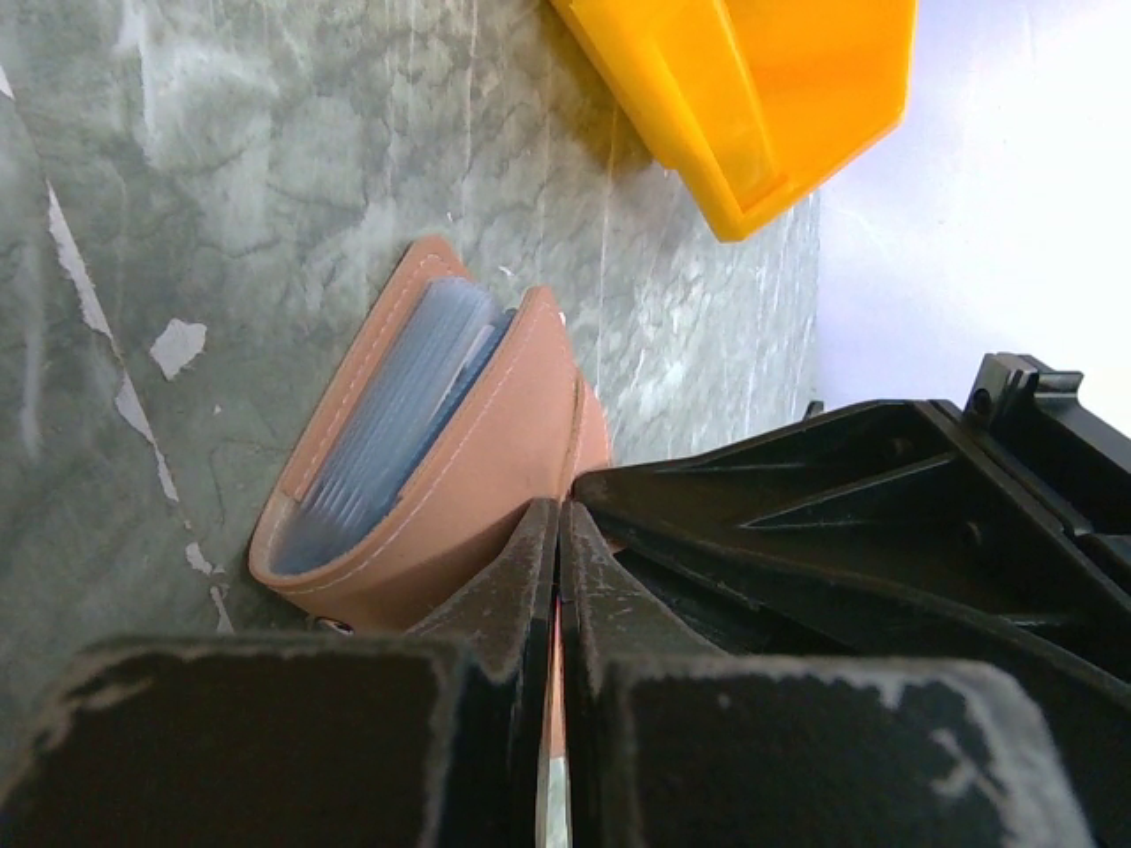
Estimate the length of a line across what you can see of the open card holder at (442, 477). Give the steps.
True size ≈ 4.3 cm
Opposite edges: (326, 394), (525, 504)
Size in the image = √((525 - 326)² + (504 - 394)²) = 227 px
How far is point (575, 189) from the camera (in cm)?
19.4
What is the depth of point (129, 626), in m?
0.094
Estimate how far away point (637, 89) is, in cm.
15.9
